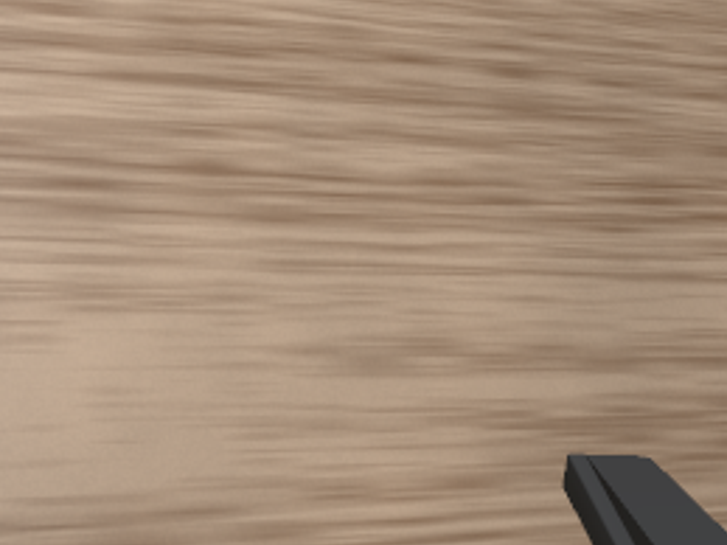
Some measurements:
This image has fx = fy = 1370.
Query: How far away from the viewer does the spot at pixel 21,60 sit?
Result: 257 mm.
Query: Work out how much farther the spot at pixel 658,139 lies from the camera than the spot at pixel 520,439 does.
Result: 58 mm.
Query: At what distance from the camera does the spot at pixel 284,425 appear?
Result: 246 mm.
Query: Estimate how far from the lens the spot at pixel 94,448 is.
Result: 227 mm.
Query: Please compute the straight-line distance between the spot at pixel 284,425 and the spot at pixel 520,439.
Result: 48 mm.
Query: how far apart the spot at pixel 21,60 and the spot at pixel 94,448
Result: 79 mm.
